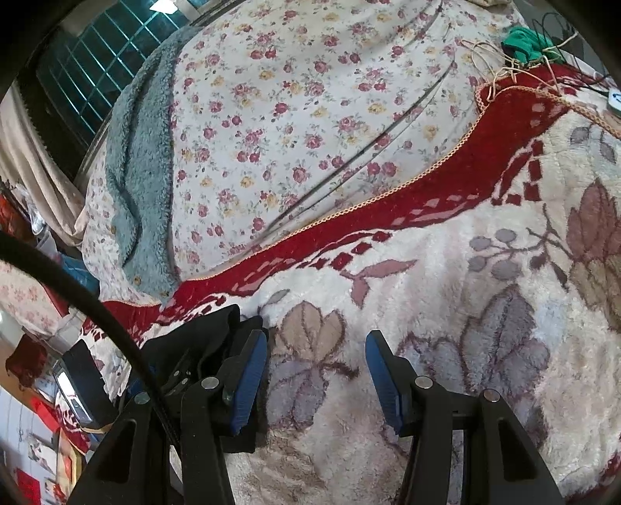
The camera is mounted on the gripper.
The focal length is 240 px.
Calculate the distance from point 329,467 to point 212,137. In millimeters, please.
540 millimeters
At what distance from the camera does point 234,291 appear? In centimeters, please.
36.8 centimeters
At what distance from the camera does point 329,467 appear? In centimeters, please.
12.6 centimeters
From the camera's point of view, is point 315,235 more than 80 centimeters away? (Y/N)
N
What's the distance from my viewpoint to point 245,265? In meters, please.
0.428 meters
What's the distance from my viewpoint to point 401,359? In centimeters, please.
8.9 centimeters
